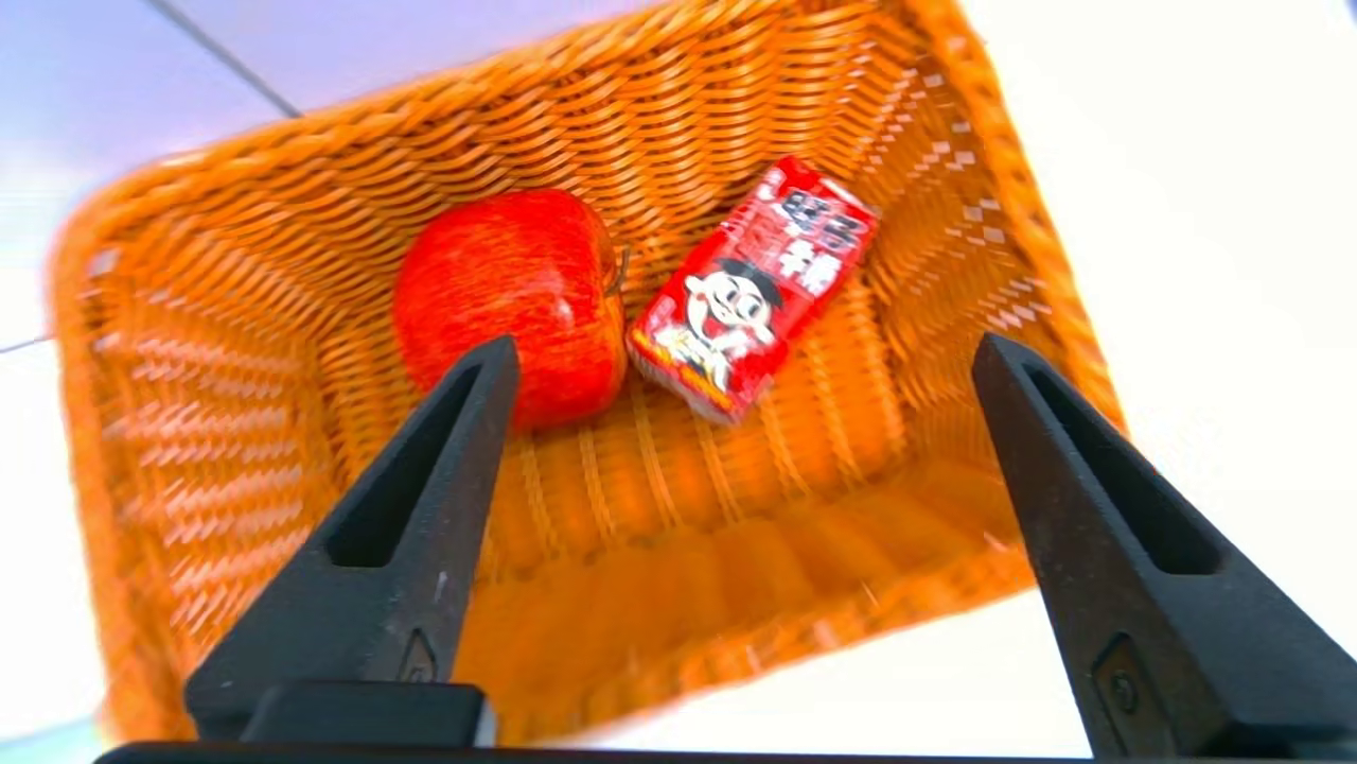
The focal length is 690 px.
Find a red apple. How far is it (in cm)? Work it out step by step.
Pixel: (511, 266)
Edge pixels: (396, 326), (620, 298)
Apparent size = √((620 − 396)² + (326 − 298)²) = 226 px
Physical size ≈ 7.5 cm
Depth = focal length × physical size ÷ apparent size = 690 × 7.5 ÷ 226 = 22.9 cm
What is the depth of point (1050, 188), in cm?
28.7
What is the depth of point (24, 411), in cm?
30.3
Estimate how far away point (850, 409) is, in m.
0.266
